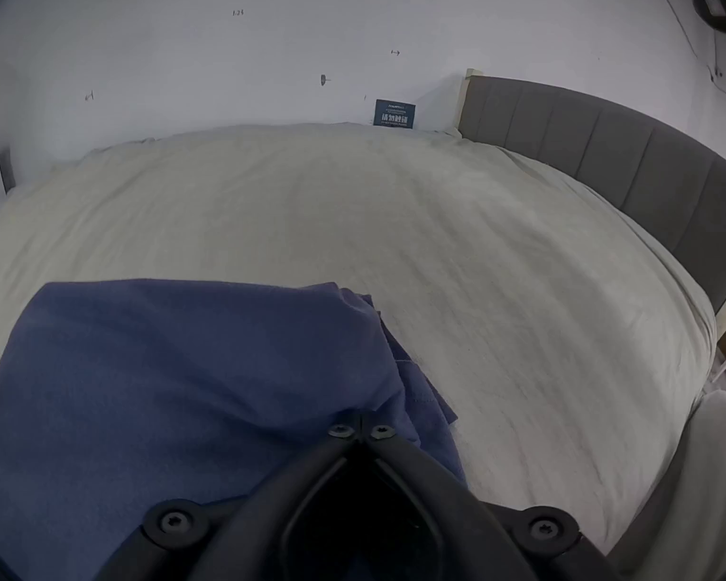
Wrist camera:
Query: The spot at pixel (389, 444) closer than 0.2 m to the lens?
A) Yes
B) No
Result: A
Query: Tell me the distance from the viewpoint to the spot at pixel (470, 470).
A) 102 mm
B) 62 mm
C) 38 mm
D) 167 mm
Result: A
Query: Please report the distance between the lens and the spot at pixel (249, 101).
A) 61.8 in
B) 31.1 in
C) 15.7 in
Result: B
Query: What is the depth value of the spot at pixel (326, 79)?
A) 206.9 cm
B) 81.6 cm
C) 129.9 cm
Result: B
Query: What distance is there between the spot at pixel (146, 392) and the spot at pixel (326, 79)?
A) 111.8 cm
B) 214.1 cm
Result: A
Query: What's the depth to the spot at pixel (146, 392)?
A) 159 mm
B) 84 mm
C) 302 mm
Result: B
